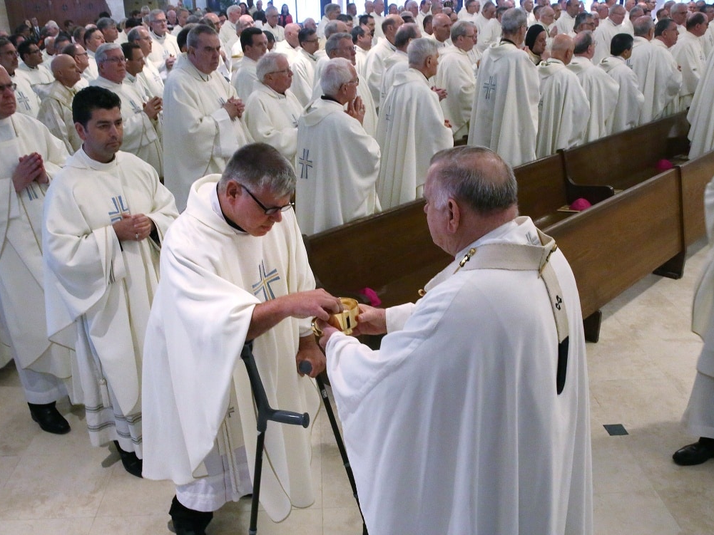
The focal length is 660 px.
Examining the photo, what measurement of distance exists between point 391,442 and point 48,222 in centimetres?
197

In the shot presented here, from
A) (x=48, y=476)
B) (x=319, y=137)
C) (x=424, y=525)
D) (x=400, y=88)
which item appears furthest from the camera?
(x=400, y=88)

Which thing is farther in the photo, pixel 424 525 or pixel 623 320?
pixel 623 320

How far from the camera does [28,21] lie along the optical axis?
15.7 metres

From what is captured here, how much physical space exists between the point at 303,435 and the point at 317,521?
1.89ft

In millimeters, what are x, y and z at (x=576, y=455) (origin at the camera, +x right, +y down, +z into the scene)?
(670, 574, 2007)

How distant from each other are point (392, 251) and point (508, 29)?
329 centimetres

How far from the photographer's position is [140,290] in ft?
10.2

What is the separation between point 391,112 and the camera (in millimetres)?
5414

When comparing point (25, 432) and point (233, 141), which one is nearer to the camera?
point (25, 432)

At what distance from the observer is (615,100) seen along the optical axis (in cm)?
715

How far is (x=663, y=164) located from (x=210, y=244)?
5.86m

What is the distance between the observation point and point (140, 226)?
3008mm

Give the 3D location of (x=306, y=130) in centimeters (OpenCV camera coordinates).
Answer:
(-35, -94, 451)

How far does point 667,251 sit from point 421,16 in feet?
33.6

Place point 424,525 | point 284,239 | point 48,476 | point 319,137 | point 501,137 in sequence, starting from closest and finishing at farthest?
point 424,525, point 284,239, point 48,476, point 319,137, point 501,137

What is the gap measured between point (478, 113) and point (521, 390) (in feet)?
17.7

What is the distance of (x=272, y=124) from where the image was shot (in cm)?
545

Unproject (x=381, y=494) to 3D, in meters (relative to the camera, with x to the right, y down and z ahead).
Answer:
(0.07, 0.64, 1.87)

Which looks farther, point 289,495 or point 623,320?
point 623,320

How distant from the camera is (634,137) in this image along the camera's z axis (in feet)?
22.4

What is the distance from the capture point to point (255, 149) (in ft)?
6.95

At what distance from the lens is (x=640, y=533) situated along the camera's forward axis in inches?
113
